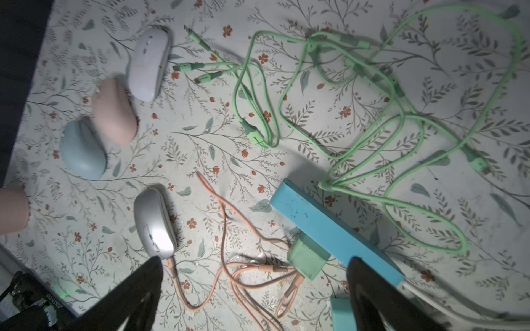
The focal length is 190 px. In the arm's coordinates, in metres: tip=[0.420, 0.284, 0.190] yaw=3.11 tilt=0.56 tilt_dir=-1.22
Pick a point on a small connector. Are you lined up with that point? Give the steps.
Small connector: pixel (171, 262)
Going straight down, the gripper lands at: (282, 214)
Offset right in the picture ≈ -0.187 m
Offset up in the picture ≈ -0.095 m
Picture right, in the arm's axes = (cos(yaw), sin(yaw)) = (cos(3.11), sin(3.11)) = (-1.000, 0.032)
Picture up, in the arm's axes = (-sin(yaw), cos(yaw)) = (-0.032, -1.000)
Move = offset right × picture right + offset up × picture up = -0.187 × (-1.000, 0.032) + (-0.095) × (-0.032, -1.000) = (0.190, 0.089) m
Goal = tip + move = (0.420, 0.284) + (0.190, 0.089) = (0.610, 0.373) m
Distance to move = √(0.190² + 0.089²) = 0.210 m
Lined up (within 0.02 m)? 0.210 ≥ 0.02, so no
